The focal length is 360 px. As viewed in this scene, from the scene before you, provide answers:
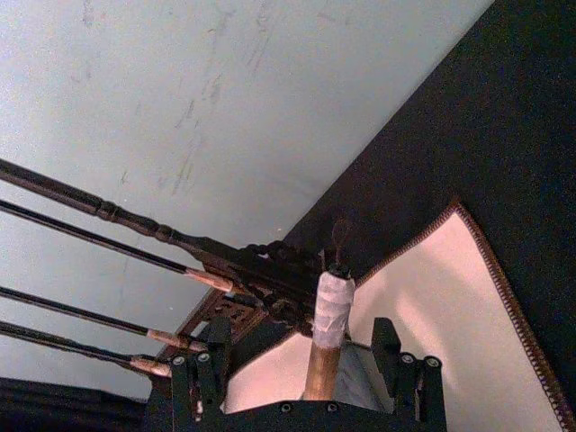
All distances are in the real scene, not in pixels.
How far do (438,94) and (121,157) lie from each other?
1.110 ft

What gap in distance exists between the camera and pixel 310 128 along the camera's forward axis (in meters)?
0.376

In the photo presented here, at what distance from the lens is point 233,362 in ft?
1.571

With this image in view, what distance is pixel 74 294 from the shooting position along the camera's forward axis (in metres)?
0.617

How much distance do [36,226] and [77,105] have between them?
0.227 meters

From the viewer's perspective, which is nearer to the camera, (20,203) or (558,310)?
(558,310)

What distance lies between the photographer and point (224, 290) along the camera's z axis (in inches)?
10.85

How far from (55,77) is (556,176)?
41.2 centimetres

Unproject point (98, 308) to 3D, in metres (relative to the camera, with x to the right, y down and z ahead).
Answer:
(-0.346, 0.170, 0.649)

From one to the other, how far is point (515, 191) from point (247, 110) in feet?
0.830

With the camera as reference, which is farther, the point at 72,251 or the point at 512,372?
the point at 72,251

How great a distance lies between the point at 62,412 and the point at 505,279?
3.591ft

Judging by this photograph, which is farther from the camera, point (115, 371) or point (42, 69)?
point (115, 371)

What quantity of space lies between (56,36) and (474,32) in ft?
1.179

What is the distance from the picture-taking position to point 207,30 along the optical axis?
30.7 centimetres

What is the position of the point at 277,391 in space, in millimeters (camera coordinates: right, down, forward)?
(-8, 175, 352)

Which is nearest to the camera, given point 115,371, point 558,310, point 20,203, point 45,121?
point 558,310

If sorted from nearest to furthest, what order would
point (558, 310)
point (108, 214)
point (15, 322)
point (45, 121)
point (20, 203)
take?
point (558, 310)
point (108, 214)
point (45, 121)
point (20, 203)
point (15, 322)

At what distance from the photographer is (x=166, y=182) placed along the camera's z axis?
43.2 centimetres

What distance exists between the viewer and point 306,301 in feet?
0.939

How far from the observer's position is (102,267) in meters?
0.560

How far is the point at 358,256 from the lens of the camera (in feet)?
1.045

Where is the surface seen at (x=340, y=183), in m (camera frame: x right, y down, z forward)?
(0.062, -0.038, 0.403)
